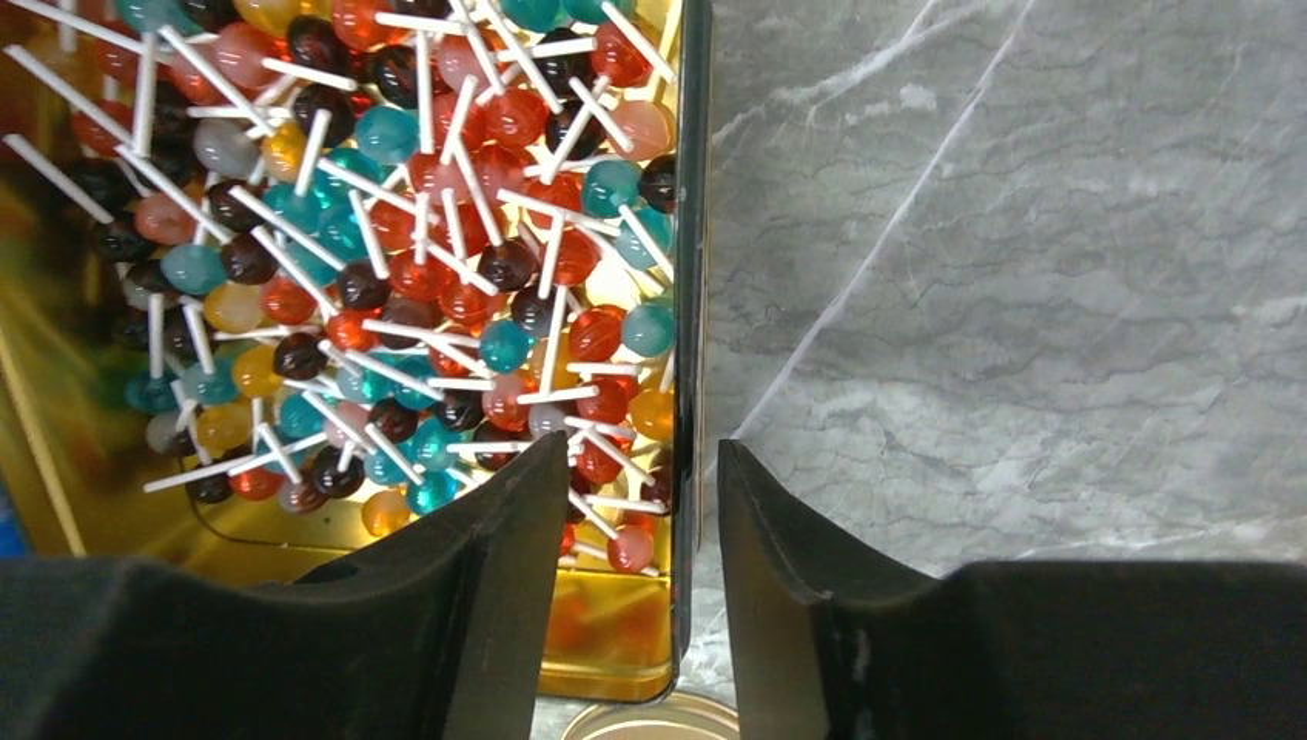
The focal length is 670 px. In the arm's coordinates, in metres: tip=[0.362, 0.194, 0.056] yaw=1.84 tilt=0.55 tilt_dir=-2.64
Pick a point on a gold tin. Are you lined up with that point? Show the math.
Gold tin: pixel (79, 461)
Going straight down, the gripper lands at: (658, 405)
Gap right in the image ≈ -0.159 m
Gap up in the image ≈ -0.017 m
Image right, in the arm's axes = (cos(yaw), sin(yaw)) = (cos(1.84), sin(1.84)) = (-0.266, 0.964)
Image up, in the arm's axes = (-sin(yaw), cos(yaw)) = (-0.964, -0.266)
Move = gap right · image right + gap up · image up = -0.159 · (-0.266, 0.964) + (-0.017) · (-0.964, -0.266) = (0.059, -0.149) m
New position = tip + move = (0.362, 0.194) + (0.059, -0.149) = (0.421, 0.045) m
Distance to move = √(0.059² + (-0.149)²) = 0.160 m
Lined up (within 0.02 m)? 0.160 ≥ 0.02, so no
